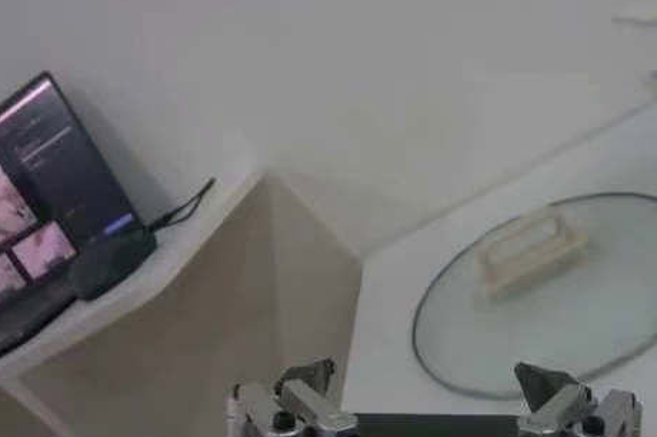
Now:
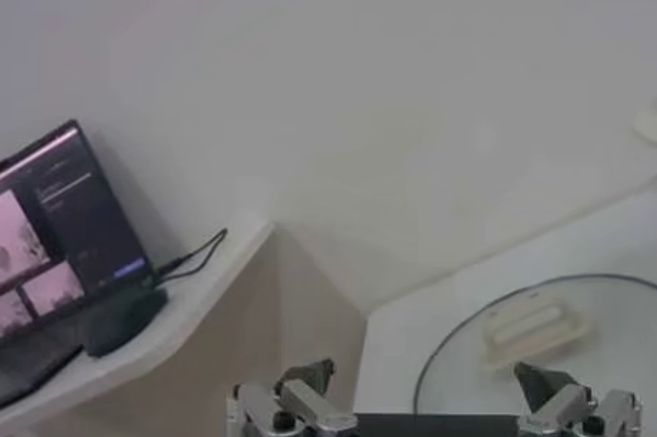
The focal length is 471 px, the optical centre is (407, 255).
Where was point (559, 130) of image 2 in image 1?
[549, 53]
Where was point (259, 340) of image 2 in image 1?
[256, 293]
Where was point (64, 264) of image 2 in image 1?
[53, 224]
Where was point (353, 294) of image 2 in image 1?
[348, 240]
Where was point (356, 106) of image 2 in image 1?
[337, 39]
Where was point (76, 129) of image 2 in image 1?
[50, 81]
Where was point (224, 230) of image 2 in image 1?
[212, 180]
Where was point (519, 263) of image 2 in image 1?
[513, 194]
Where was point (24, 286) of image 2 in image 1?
[14, 248]
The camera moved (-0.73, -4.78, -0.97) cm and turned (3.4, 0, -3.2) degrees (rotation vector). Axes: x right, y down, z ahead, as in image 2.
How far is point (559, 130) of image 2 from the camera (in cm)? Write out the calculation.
In image 1: (549, 53)
Lens distortion: small
Without the rotation = (549, 53) rotated by (-3.4, 0, 3.2) degrees = (556, 93)
Shift in y = 93 - 130 = -37 px
Pixels from centre = 93 - 255 = -162 px
Depth = (focal length * move down - pixels from centre * move ahead) / shift = (471 * (-4.78) - (-162) * (-0.97)) / (-37) = (-2251.38 - 157.14) / (-37) = -2408.52 / (-37) = 65.1 cm
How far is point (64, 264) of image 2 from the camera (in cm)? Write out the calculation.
In image 1: (53, 224)
Lens distortion: small
Without the rotation = (53, 224) rotated by (-3.4, 0, 3.2) degrees = (56, 232)
Shift in y = 232 - 264 = -32 px
Pixels from centre = 232 - 255 = -23 px
Depth = (focal length * move down - pixels from centre * move ahead) / shift = (471 * (-4.78) - (-23) * (-0.97)) / (-32) = (-2251.38 - 22.31) / (-32) = -2273.69 / (-32) = 71.1 cm
